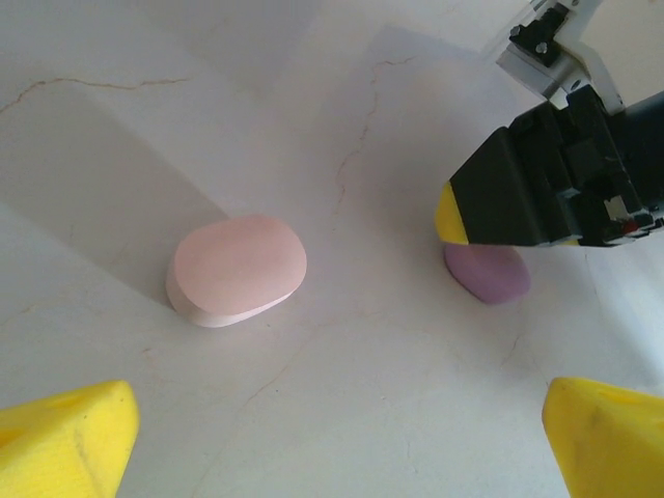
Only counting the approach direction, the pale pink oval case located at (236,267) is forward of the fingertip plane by 3 inches.
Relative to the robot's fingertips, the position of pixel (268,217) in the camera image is higher.
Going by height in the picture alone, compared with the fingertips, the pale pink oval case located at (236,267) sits higher.
